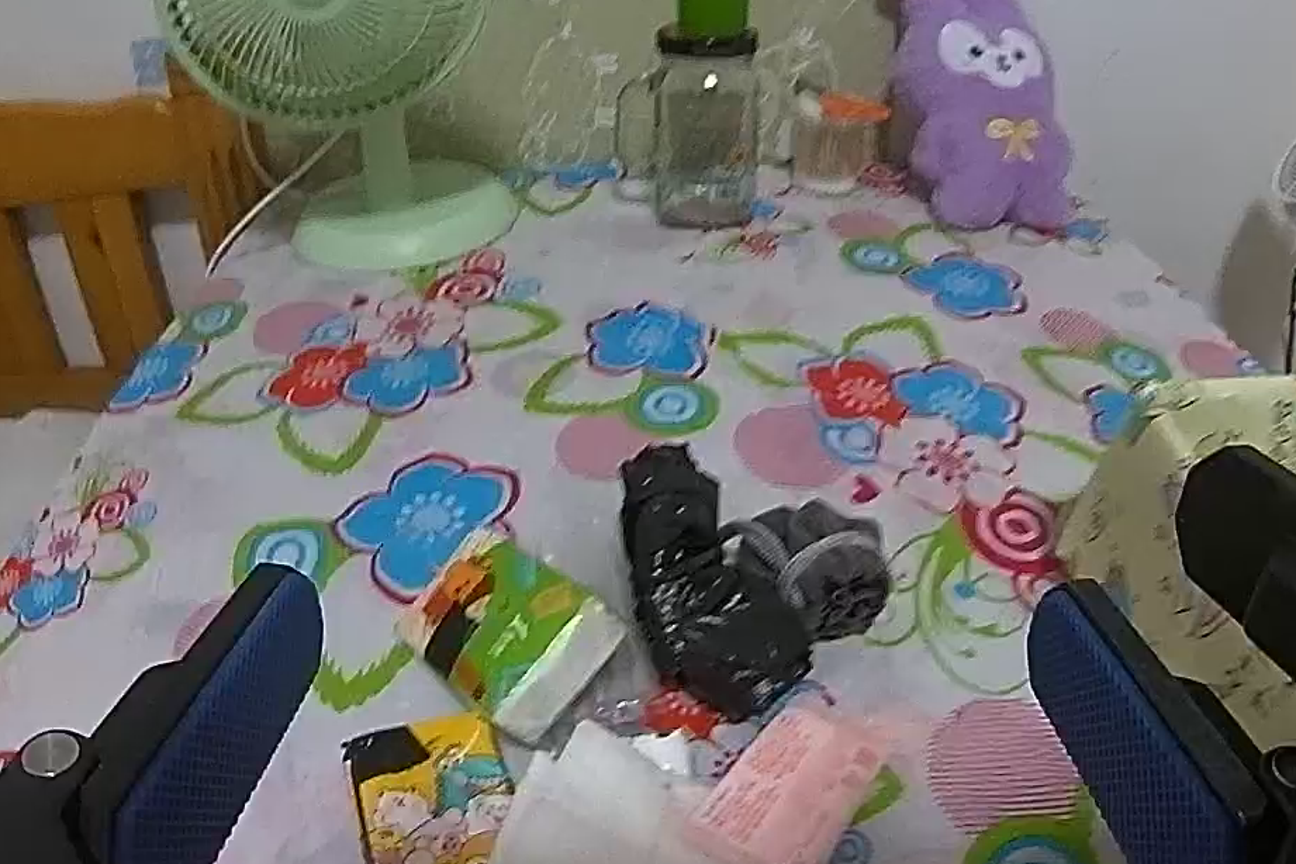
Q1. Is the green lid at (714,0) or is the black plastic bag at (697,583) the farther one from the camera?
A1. The green lid

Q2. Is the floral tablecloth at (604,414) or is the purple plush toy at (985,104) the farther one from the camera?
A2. The purple plush toy

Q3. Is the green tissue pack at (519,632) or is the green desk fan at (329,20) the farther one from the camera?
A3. The green desk fan

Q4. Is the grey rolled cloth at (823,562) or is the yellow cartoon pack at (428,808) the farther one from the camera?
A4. The grey rolled cloth

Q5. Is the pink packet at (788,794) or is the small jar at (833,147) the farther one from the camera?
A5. The small jar

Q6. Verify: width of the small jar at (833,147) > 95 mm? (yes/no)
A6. No

